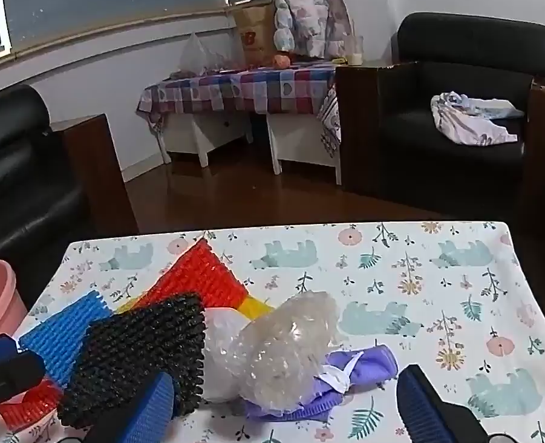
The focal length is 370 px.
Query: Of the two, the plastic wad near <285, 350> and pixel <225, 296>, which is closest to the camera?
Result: plastic wad near <285, 350>
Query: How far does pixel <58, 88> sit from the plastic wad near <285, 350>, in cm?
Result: 207.3
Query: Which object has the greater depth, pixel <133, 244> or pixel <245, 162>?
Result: pixel <245, 162>
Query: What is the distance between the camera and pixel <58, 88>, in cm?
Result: 169.2
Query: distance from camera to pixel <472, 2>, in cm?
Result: 143.4
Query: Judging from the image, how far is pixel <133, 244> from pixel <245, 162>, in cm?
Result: 175.9
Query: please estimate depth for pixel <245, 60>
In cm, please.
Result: 214.3
